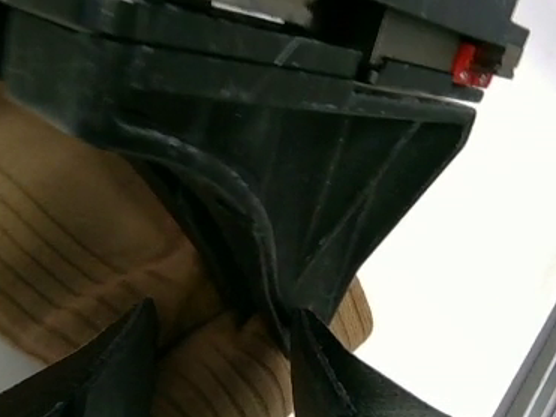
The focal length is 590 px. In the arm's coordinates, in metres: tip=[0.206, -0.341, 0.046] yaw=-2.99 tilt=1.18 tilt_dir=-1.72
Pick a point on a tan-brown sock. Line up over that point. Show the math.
Tan-brown sock: pixel (39, 230)
Where the gripper would land: (196, 322)
Error right in the picture ≈ -0.040 m
Error up in the picture ≈ 0.023 m
Picture right, in the arm's axes = (cos(yaw), sin(yaw)) = (cos(-2.99), sin(-2.99)) = (-0.989, -0.151)
Picture up, in the arm's axes = (-sin(yaw), cos(yaw)) = (0.151, -0.989)
Move = error right × picture right + error up × picture up = -0.040 × (-0.989, -0.151) + 0.023 × (0.151, -0.989) = (0.043, -0.017) m
Target = tip + move = (0.206, -0.341) + (0.043, -0.017) = (0.249, -0.358) m
Distance to move = √(0.043² + (-0.017)²) = 0.046 m
Lined up already (within 0.02 m)? 0.046 ≥ 0.02, so no
